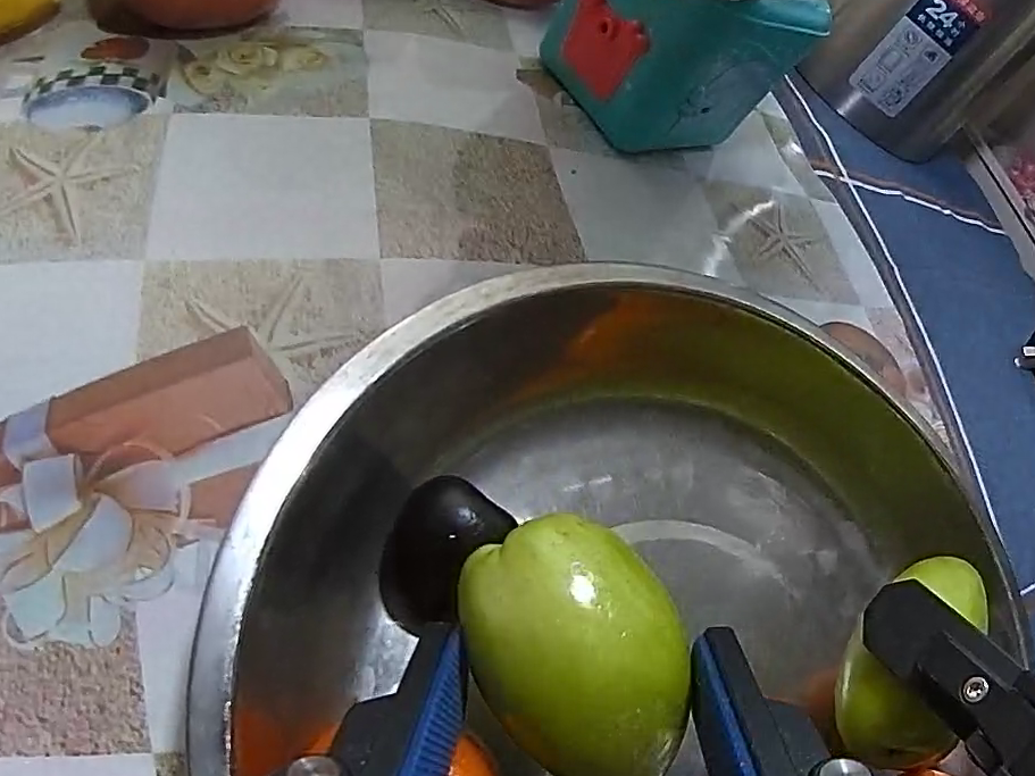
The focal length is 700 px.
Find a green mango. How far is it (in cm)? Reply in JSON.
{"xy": [574, 634], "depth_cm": 10.3}
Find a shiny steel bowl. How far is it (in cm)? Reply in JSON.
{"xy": [675, 409], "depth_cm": 19.7}
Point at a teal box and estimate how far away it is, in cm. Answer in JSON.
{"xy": [662, 60], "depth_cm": 21.2}
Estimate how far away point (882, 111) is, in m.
0.353
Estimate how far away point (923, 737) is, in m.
0.134
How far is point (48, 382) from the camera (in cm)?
13.2
